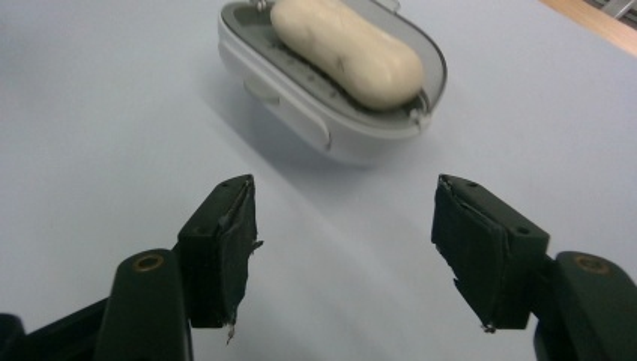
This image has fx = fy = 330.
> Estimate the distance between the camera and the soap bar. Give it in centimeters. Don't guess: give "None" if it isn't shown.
15.8 cm.
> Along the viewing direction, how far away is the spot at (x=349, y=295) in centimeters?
17.1 cm.
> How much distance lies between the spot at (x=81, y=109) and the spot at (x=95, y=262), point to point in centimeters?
10.7 cm.
